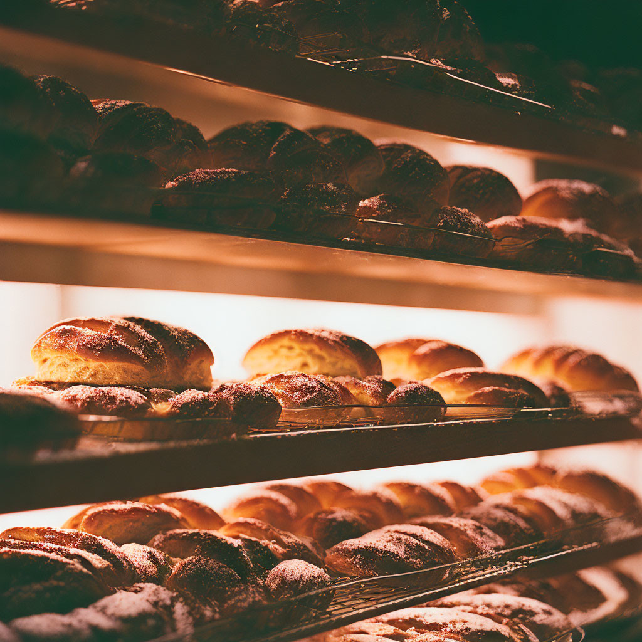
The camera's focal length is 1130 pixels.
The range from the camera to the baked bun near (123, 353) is seven hundred ninety-nine millimetres.
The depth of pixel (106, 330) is eight hundred twenty-three millimetres.
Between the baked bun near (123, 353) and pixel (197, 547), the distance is one hundred fifty-four millimetres.
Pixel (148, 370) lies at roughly eight hundred thirteen millimetres from the camera.
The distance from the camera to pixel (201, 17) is seven hundred eighty-one millimetres.
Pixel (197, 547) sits eight hundred thirty millimetres from the camera.
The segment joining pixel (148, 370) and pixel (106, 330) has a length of forty-four millimetres.
